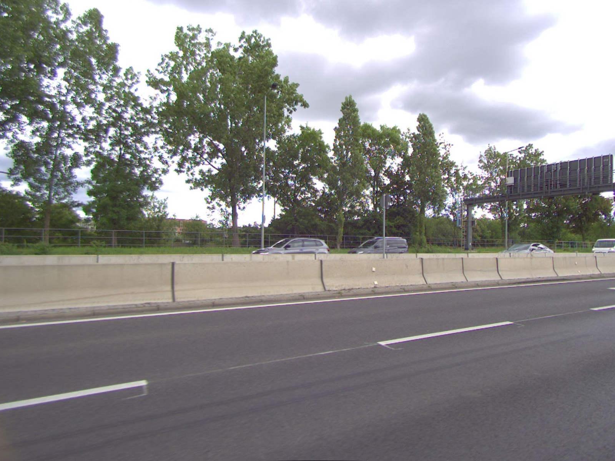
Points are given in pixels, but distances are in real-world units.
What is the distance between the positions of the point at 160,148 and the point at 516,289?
33306 mm

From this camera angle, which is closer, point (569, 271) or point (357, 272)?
point (357, 272)

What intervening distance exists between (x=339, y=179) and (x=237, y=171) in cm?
887

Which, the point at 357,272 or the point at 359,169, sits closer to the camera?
the point at 357,272

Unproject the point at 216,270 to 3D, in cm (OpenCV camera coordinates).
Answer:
(-192, 82, 812)

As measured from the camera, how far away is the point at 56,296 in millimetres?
6687

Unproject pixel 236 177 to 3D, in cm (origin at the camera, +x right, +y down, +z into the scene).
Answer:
(-596, -429, 3218)

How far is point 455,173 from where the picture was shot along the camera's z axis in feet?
146

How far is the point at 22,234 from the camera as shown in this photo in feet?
97.3

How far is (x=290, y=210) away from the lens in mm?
39578

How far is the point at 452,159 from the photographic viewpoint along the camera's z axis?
43669 mm

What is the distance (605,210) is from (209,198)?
2531 inches

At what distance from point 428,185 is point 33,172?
3213 centimetres

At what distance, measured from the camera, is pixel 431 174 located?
36.6 m

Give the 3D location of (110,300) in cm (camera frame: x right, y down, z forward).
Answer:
(-360, 123, 703)

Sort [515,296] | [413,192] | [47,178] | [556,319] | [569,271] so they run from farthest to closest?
[413,192] > [47,178] > [569,271] > [515,296] > [556,319]

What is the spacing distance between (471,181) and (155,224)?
38.2m

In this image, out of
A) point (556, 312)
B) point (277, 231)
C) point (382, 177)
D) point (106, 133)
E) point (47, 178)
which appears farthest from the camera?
point (382, 177)

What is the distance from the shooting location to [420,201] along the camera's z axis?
1460 inches

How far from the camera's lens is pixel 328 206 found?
4233 cm

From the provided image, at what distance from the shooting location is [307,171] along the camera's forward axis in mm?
36737

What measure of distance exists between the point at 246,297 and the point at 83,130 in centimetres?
2733

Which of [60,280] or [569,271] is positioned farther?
[569,271]
